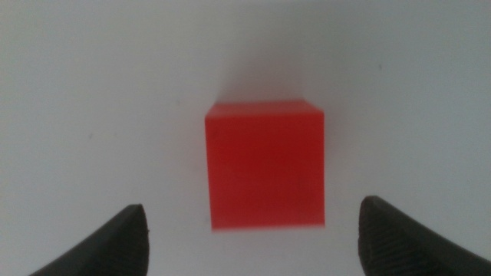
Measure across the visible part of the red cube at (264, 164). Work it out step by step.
Actual size ≈ 4.9 cm
Edge pixels: (207, 167), (324, 162)
Apparent size = √((324 − 207)² + (167 − 162)²) = 117 px
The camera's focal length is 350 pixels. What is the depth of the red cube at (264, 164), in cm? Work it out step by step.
Distance = focal length × actual size / apparent size = 350 × 4.9 / 117 = 14.7 cm
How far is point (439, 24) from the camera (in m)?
0.179
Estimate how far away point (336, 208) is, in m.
0.197
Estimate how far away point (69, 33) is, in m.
0.178
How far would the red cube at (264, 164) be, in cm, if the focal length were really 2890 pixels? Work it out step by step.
Distance = focal length × actual size / apparent size = 2890 × 4.9 / 117 = 121.0 cm
